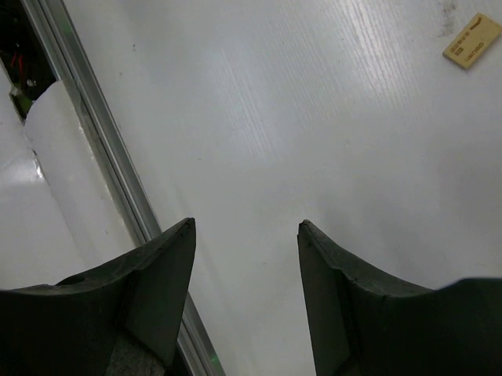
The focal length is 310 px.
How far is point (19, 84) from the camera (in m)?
0.498
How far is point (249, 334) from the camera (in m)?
0.396
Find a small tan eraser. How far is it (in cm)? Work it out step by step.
Location: (481, 31)
Edges: (462, 31), (484, 51)
Apparent span = sqrt((484 - 462)^2 + (51 - 31)^2) = 30 px
Physical span ≈ 2.2 cm
Distance from the camera = focal length * physical span / apparent span = 310 * 2.2 / 30 = 22.7 cm
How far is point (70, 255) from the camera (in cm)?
53.9
